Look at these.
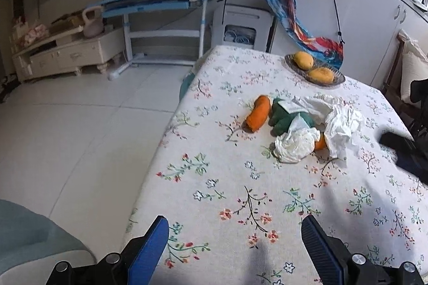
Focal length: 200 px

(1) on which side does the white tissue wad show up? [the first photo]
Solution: right
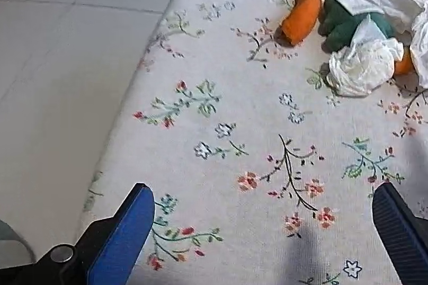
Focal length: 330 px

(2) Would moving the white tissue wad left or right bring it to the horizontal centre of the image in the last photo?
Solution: left
